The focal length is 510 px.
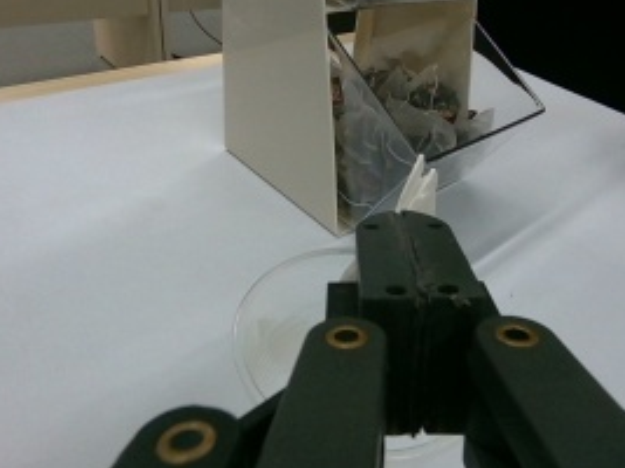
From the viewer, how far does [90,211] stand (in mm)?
315

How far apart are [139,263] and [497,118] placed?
242 millimetres

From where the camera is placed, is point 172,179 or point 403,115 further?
point 172,179

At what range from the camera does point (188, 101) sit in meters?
0.441

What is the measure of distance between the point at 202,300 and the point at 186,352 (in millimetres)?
32

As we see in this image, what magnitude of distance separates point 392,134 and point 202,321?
5.29 inches

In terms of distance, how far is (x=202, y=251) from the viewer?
0.296 m

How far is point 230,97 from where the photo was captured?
34.9 centimetres

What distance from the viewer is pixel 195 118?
0.420 meters

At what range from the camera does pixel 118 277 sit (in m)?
0.276

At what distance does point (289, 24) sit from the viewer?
0.903ft

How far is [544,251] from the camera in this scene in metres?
0.323

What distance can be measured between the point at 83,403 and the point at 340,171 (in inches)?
6.78

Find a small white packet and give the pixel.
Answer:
(422, 186)

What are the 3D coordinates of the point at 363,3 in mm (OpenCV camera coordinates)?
(26, -117, 251)

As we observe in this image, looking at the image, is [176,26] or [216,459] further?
[176,26]

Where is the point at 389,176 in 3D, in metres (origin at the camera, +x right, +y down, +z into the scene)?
(0.043, -0.032, 0.279)

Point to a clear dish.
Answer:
(265, 328)

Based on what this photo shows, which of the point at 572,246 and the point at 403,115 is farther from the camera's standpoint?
the point at 572,246
